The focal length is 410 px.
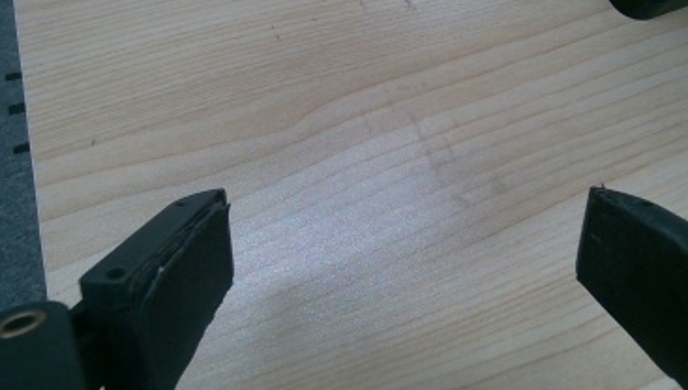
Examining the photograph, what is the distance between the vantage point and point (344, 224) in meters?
0.15

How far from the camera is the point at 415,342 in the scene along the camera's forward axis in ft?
0.46

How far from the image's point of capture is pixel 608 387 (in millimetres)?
134

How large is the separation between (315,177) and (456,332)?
0.08 m

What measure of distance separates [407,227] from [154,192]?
0.316ft

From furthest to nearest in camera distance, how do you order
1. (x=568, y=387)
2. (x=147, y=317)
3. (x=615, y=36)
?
(x=615, y=36) → (x=568, y=387) → (x=147, y=317)

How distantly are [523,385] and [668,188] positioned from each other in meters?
0.10

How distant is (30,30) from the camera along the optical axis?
0.18 meters

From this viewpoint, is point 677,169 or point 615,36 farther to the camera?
point 615,36

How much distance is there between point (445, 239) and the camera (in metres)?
0.15

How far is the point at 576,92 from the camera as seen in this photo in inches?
6.71

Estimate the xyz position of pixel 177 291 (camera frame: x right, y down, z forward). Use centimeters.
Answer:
(-3.0, 1.7, 7.4)

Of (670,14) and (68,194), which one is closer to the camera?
(68,194)

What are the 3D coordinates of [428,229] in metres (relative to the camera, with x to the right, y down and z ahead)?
(0.032, 0.013, 0.152)

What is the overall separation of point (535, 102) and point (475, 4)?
56 millimetres

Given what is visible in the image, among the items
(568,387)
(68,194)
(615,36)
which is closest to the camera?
(568,387)

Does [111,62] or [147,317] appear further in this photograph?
[111,62]

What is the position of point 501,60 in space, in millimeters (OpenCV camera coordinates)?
(70, -59, 176)

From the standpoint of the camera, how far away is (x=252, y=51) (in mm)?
177

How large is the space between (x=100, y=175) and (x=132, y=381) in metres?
0.12

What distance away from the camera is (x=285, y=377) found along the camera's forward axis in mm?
136

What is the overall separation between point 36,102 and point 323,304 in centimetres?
14.3

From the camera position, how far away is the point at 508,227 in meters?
0.15
